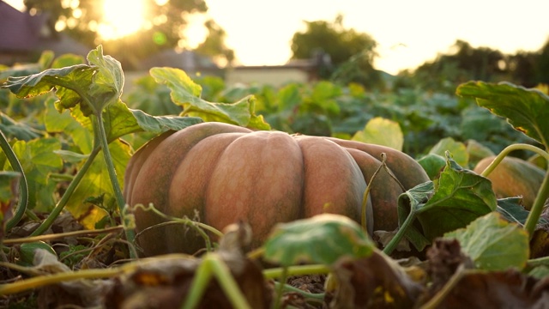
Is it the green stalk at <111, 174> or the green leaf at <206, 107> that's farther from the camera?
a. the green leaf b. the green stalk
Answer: a
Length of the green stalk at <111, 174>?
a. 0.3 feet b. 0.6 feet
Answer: b
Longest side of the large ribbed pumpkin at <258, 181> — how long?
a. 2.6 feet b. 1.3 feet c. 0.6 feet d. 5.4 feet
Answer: b
